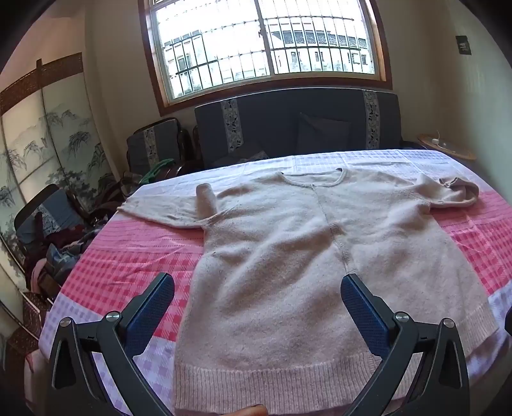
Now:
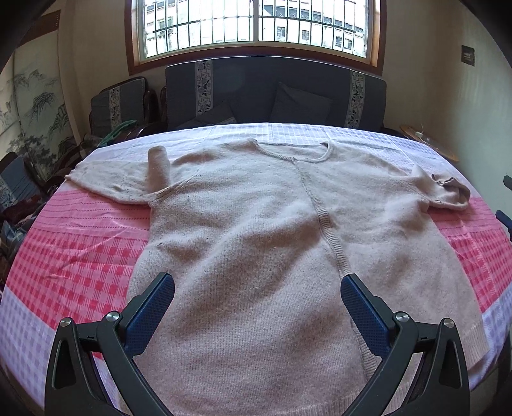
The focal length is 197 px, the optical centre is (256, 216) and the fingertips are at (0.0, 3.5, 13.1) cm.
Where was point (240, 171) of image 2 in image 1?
[271, 199]
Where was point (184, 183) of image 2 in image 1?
[228, 211]
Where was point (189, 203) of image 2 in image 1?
[234, 225]
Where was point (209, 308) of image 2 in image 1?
[250, 292]
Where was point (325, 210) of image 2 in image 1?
[335, 222]
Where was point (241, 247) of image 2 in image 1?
[272, 251]
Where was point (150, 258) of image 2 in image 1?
[207, 262]
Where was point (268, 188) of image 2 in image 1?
[292, 210]
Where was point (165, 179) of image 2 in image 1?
[213, 209]
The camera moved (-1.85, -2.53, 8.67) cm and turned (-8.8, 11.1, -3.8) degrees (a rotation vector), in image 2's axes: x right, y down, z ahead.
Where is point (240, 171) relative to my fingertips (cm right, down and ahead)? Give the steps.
Match in image 1: (271, 199)
Lens distortion: small
Corrected for the turn = (271, 199) rotated by (8.8, -11.1, 3.8) degrees = (235, 167)
Disparity in x = 235 - 240 = -5 px, too small to triangulate
Estimated depth: about 32.7 cm
Right of the camera: about -2.7 cm
Down from the camera: about -7.7 cm
From the fingertips = (right, down, depth) - fingertips = (-2.7, -7.7, 32.7) - (0.0, 3.5, 13.1) = (-2.7, -11.2, 19.6) cm
Would closing now pinch that exact spot? no
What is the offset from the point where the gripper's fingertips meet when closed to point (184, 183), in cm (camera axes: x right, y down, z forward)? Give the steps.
Match in image 1: (228, 211)
Lens distortion: small
Corrected for the turn = (228, 211) rotated by (8.8, -11.1, 3.8) degrees = (188, 176)
Disparity in y = 176 - 183 = -7 px, too small to triangulate
Estimated depth: about 27.9 cm
Right of the camera: about -10.8 cm
Down from the camera: about -5.0 cm
From the fingertips = (right, down, depth) - fingertips = (-10.8, -5.0, 27.9) - (0.0, 3.5, 13.1) = (-10.8, -8.5, 14.8) cm
Would closing now pinch that exact spot? no
